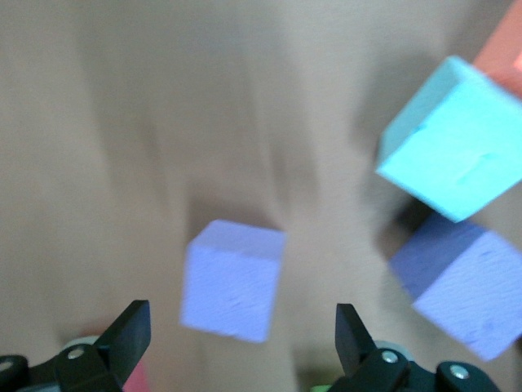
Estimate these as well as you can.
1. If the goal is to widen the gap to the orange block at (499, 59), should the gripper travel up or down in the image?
down
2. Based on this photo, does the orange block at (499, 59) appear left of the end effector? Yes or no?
No.
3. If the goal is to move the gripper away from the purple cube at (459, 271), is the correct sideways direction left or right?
left
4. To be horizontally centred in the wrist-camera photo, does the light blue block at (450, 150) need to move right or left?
left
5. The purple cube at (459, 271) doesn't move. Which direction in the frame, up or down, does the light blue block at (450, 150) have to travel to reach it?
down
